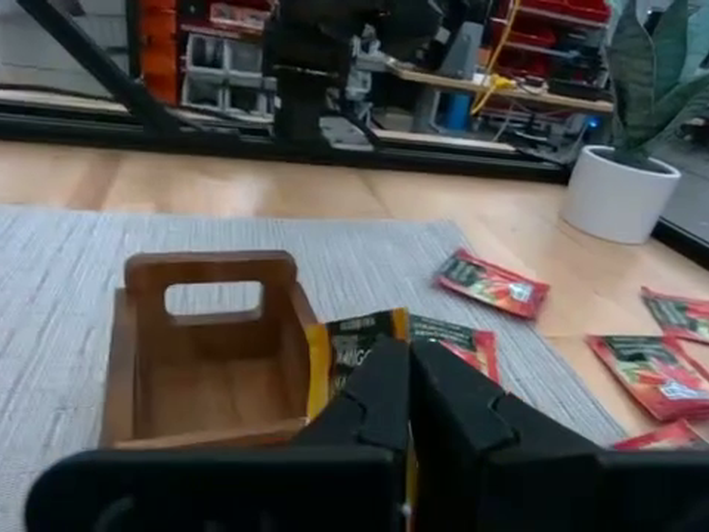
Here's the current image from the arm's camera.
the spot at pixel <693, 318> camera distance	35.7 cm
3D dist the spot at pixel <693, 318> to the spot at pixel <528, 213>	20.0 cm
the spot at pixel <674, 183> observed depth	46.6 cm
the spot at pixel <288, 28> camera range	45.9 cm
the spot at pixel <514, 40> distance to camera	375.8 cm
